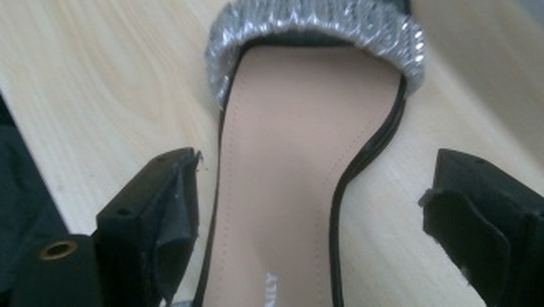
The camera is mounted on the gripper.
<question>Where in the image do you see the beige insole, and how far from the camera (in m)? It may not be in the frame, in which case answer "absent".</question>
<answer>(303, 152), 0.173 m</answer>
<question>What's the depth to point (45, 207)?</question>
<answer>Approximately 0.253 m.</answer>
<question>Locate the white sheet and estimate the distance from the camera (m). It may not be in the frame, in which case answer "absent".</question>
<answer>absent</answer>
